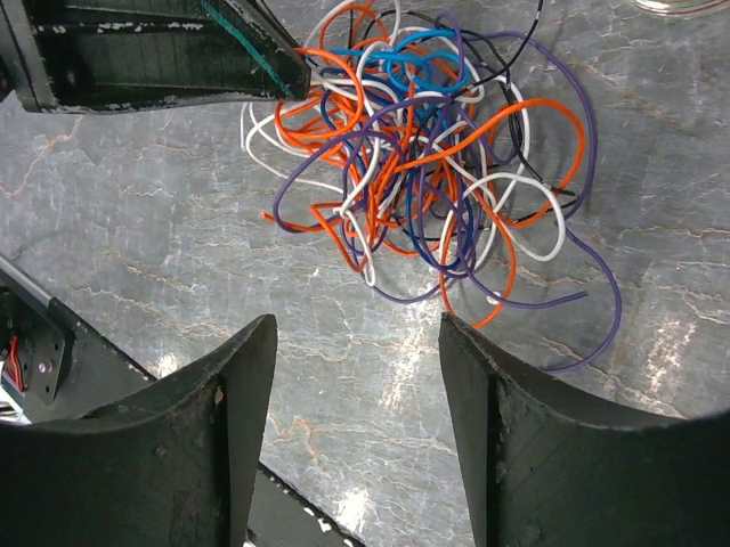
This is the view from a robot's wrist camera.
> Is pixel (509,211) less than 8.6cm away from where the picture was taken?
Options: No | Yes
No
> Find the depth of pixel (484,96).
Options: 9.0cm | 13.4cm | 19.8cm | 6.0cm
19.8cm
> Estimate, in the real 3D scene, the distance from pixel (155,256) to pixel (233,51).
Options: 21.2cm | 42.0cm
21.2cm
